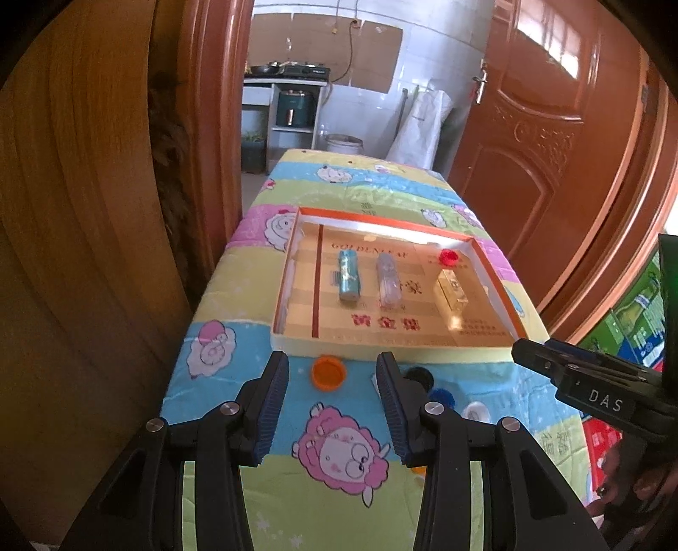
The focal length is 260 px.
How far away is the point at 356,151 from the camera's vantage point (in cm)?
172.4

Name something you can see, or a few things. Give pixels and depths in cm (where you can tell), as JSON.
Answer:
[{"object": "clear glittery bar", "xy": [389, 280]}, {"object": "teal bar", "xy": [348, 274], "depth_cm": 30.7}, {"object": "red cap", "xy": [448, 255], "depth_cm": 38.1}, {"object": "orange-rimmed shallow box", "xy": [490, 274], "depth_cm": 34.9}, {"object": "gold bar", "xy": [450, 288], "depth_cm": 31.6}]

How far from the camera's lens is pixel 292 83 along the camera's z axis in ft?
4.232

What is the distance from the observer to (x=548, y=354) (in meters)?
0.121

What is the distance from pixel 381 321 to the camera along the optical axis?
273 mm

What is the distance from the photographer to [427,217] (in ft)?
1.613

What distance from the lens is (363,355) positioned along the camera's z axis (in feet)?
0.774

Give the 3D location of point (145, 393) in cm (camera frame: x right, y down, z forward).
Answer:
(-17.8, 9.7, 18.4)

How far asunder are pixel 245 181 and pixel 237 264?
1.624 m

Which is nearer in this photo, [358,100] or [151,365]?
[151,365]

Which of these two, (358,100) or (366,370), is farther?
(358,100)

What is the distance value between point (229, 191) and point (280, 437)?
1.046 ft

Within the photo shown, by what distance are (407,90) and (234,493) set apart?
242.6 cm

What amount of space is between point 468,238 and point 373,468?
14.99 inches

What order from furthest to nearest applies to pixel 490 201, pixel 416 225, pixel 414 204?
pixel 490 201
pixel 414 204
pixel 416 225

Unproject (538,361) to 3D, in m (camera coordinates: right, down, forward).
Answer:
(0.132, 0.046, 0.127)

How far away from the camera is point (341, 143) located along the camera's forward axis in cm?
165.8

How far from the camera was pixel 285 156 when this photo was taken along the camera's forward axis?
0.653 metres
